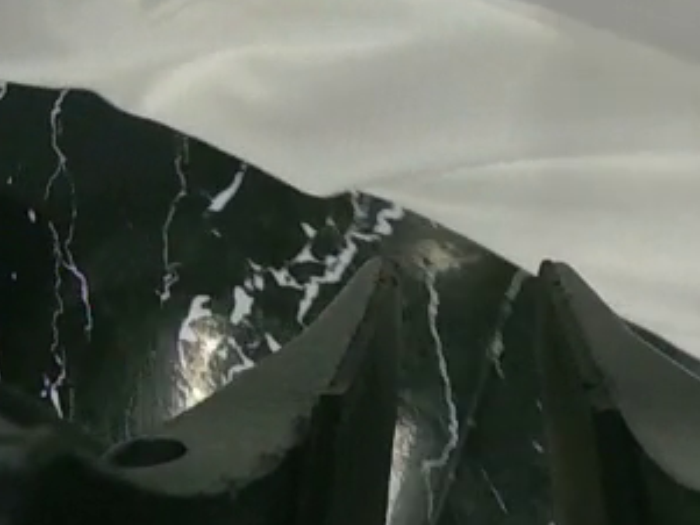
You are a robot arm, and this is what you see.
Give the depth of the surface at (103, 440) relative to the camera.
The z-distance from the camera to the surface at (103, 440) is 14.7 inches.
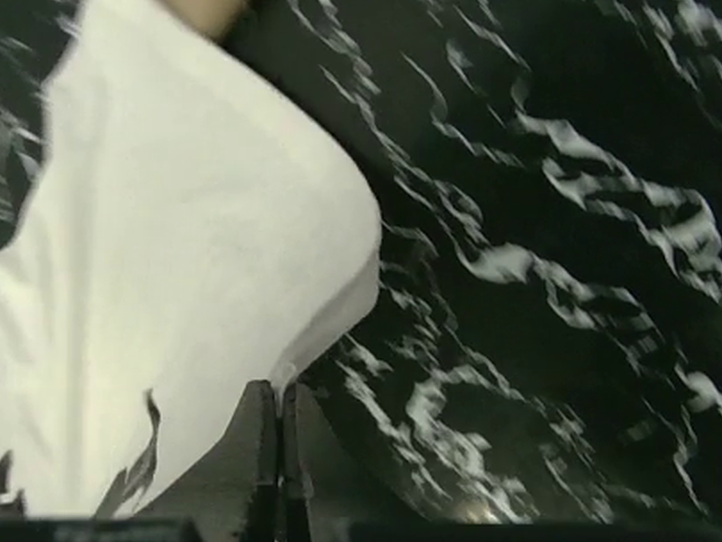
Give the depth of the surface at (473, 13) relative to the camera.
The z-distance from the camera to the surface at (473, 13) is 13.9 inches.
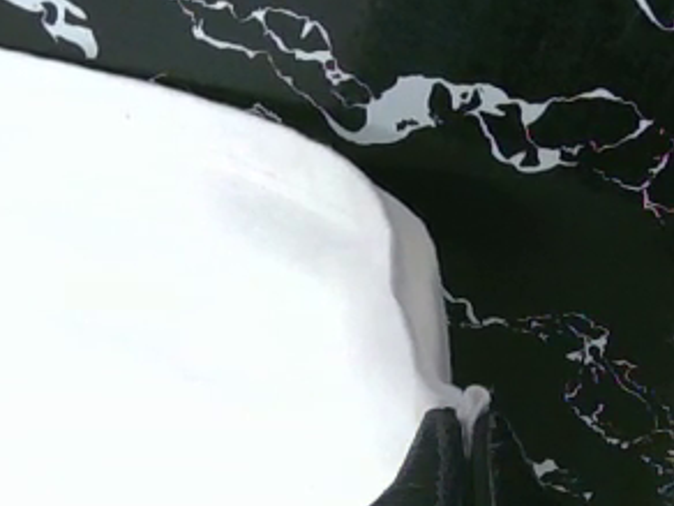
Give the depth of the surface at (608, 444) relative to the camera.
The z-distance from the camera to the surface at (608, 444) is 9.1 inches.
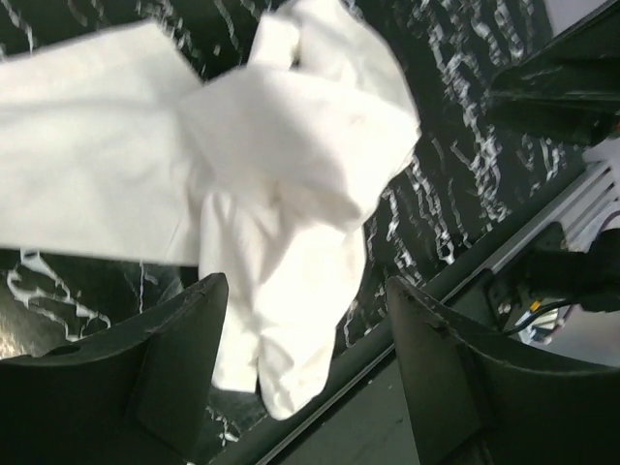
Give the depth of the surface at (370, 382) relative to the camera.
The z-distance from the camera to the surface at (370, 382) is 14.7 inches.
